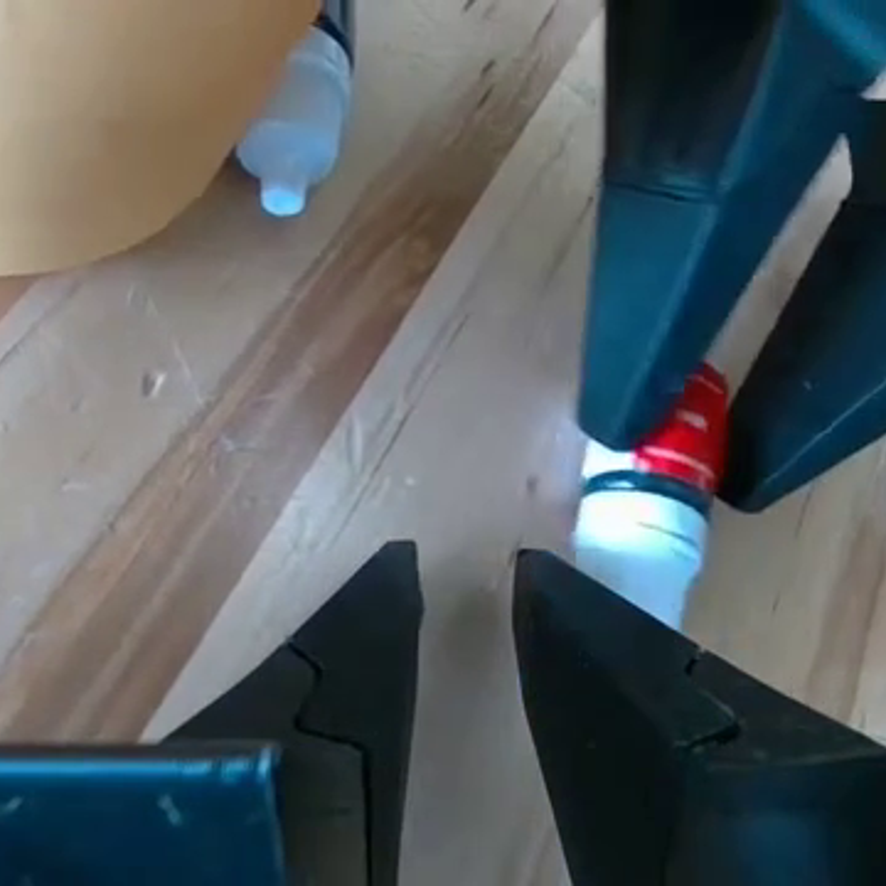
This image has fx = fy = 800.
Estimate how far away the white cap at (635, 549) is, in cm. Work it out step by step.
Physical size ≈ 1.7 cm
Edges: (576, 529), (697, 571)
Size in the image = sqrt((697 - 576)^2 + (571 - 529)^2) = 128 px
Distance = focal length * physical size / size in the image = 800 * 1.7 / 128 = 10.6 cm
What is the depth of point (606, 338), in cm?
10.9
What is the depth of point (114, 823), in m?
0.035
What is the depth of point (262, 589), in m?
0.103
